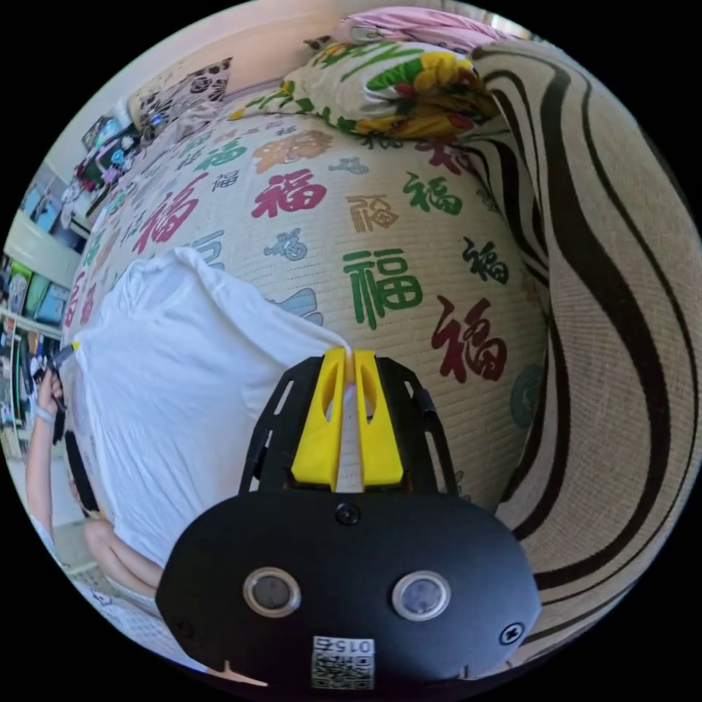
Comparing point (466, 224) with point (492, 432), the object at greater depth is point (466, 224).
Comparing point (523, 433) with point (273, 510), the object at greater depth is point (523, 433).
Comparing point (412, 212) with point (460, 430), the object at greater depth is point (412, 212).
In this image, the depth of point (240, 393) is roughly 0.225 m.
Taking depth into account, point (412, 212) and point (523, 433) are 0.379 m apart.
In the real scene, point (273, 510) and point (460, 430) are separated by 0.247 m, point to point.
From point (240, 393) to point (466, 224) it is 0.424 m.
